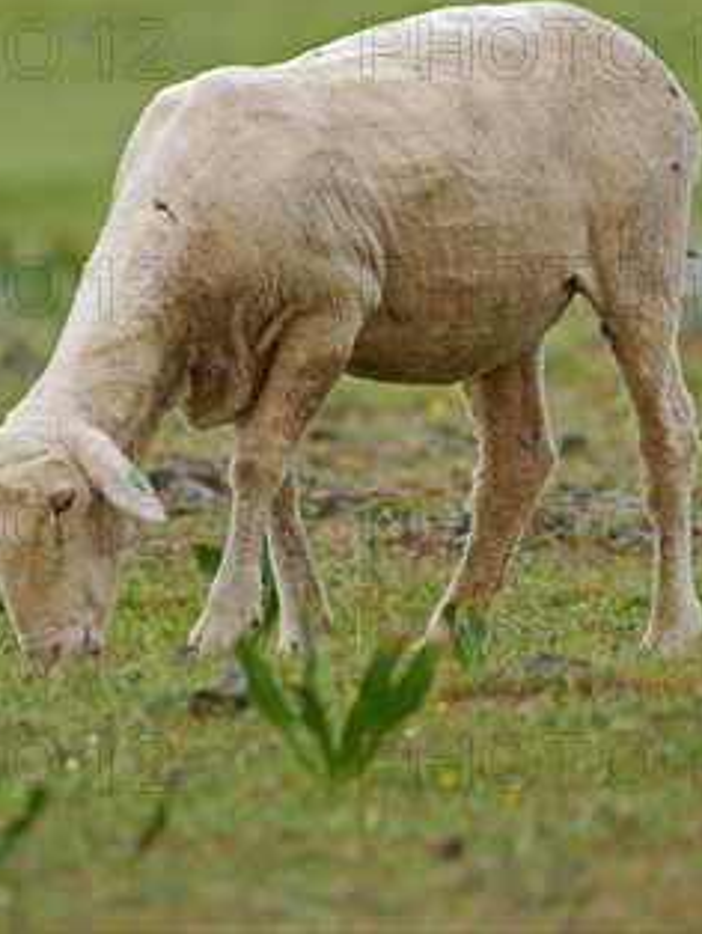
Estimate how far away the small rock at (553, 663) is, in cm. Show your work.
Endpoints: (525, 664), (590, 668)
Real size ≈ 15.8 cm
Size in pixels = sqrt((590 - 525)^2 + (668 - 664)^2) = 65 px
Focal length ≈ 6210 px
Distance from the camera = focal length * real size / size in pixels = 6210 * 15.8 / 65 = 1509.5 cm
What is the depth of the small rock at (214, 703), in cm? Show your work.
Endpoints: (187, 705), (247, 700)
Real size ≈ 13.8 cm
Size in pixels = sqrt((247 - 187)^2 + (705 - 700)^2) = 60 px
Distance from the camera = focal length * real size / size in pixels = 6210 * 13.8 / 60 = 1428.3 cm
